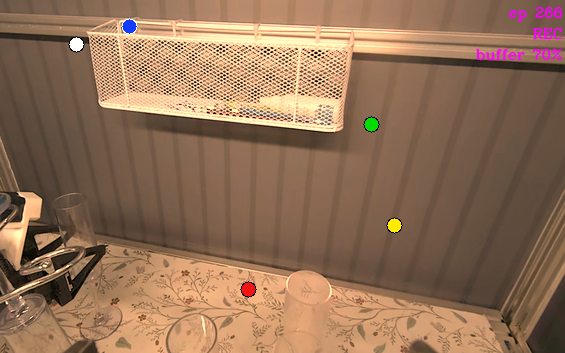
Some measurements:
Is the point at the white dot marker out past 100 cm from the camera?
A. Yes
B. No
B. No
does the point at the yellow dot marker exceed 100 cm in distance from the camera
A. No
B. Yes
A. No
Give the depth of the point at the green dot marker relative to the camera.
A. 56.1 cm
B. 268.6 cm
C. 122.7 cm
A. 56.1 cm
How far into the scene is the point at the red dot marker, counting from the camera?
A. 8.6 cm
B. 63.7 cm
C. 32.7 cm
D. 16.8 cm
B. 63.7 cm
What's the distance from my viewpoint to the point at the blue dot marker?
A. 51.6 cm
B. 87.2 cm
A. 51.6 cm
